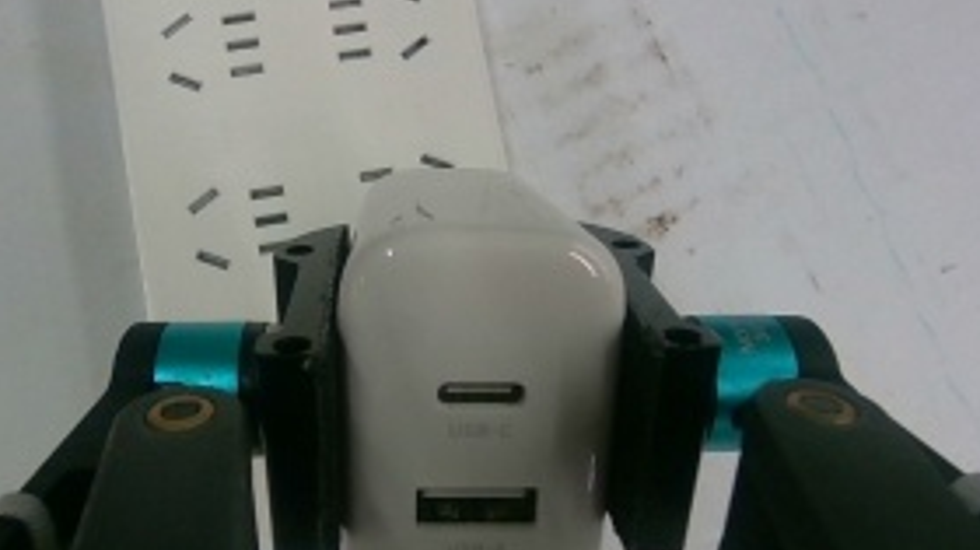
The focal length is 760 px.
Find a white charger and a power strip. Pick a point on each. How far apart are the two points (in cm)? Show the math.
White charger: pixel (481, 289), depth ≈ 8.6 cm
Power strip: pixel (299, 68), depth ≈ 17.5 cm
Offset in the image plane ≈ 6.4 cm
Depth offset = 17.5 - 8.6 = 8.9 cm
Straight-line distance = sqrt(offset in the image plane^2 + depth offset^2) = sqrt(6.4^2 + 8.9^2) = 11.0 cm
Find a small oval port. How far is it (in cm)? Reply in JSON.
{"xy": [460, 394], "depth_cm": 9.0}
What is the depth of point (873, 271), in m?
0.21
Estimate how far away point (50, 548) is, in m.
0.07
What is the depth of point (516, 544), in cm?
9.6
